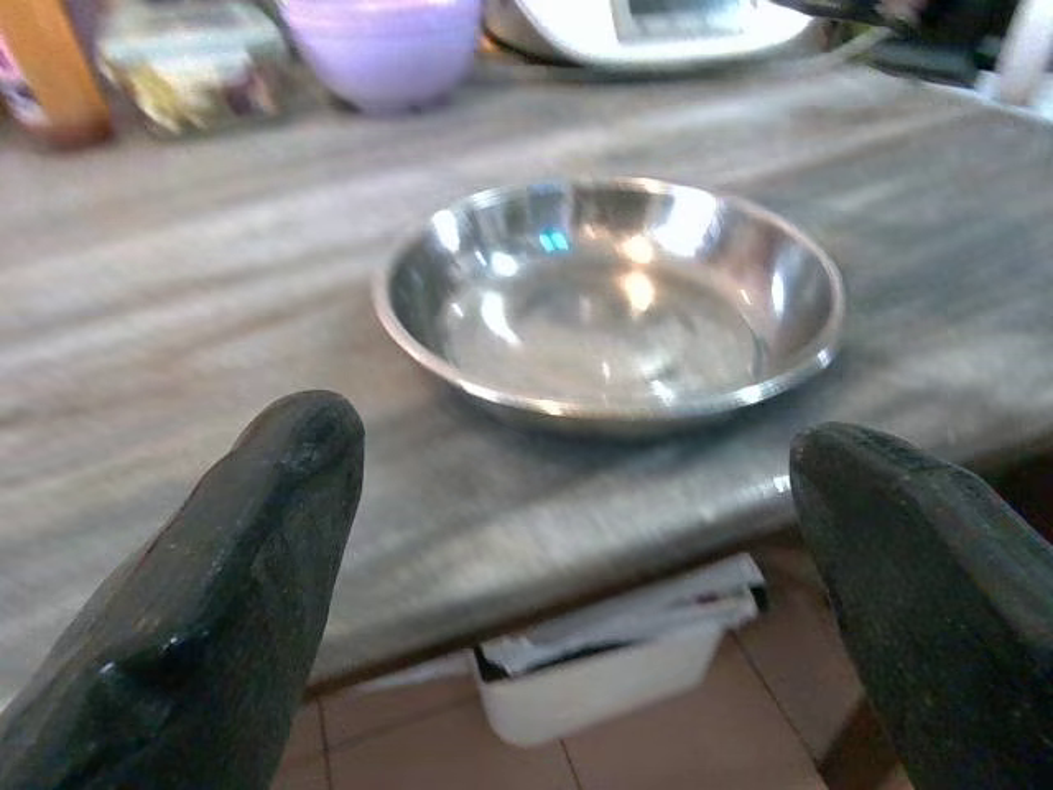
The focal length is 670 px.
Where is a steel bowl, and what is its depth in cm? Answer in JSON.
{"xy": [622, 305], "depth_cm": 25.6}
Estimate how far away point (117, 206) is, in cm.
36.0
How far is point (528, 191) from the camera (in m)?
0.29
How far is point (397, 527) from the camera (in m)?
0.18
